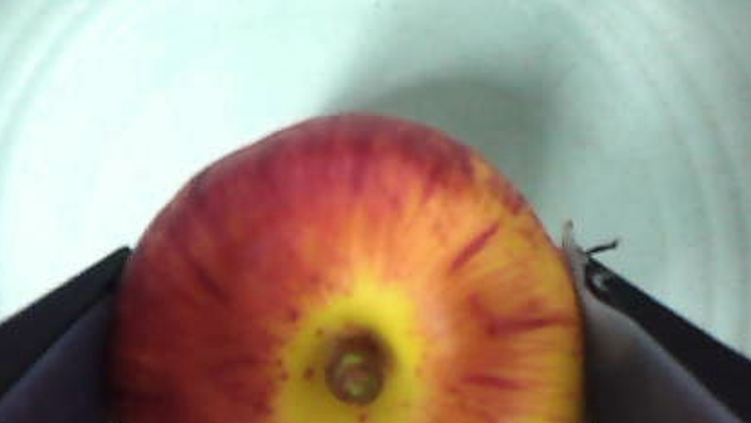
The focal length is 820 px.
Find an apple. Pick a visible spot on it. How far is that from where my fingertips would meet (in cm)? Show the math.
Where the fingertips would meet: at (352, 271), depth: about 13.4 cm
Apple: at (349, 307), depth: about 10.1 cm
Ahead = object depth - fingertip depth = 10.1 - 13.4 = -3.3 cm
Right of the fingertips: about 0.0 cm
Down from the fingertips: about -0.2 cm
Total distance = sqrt(ahead^2 + right^2 + down^2) = sqrt((-3.3)^2 + 0.0^2 + (-0.2)^2) = 3.3 cm
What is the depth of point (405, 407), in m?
0.099
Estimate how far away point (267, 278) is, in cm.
10.1
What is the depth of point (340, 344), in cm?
10.1
